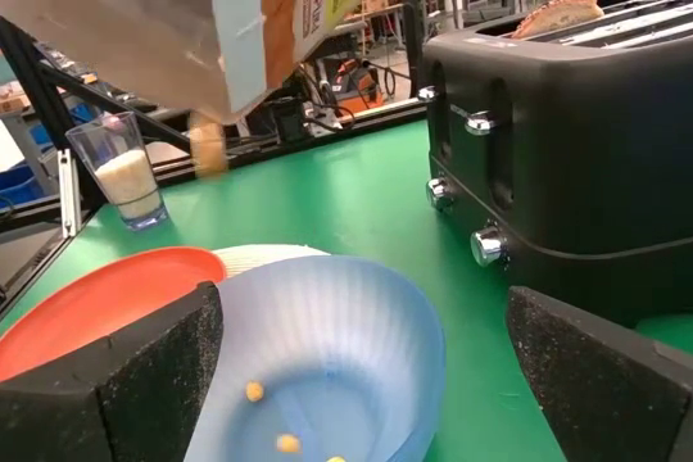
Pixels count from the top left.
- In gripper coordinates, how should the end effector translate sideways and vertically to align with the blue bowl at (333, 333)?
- 4 millimeters to the left, then 105 millimeters down
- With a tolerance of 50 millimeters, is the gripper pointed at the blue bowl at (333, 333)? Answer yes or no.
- no
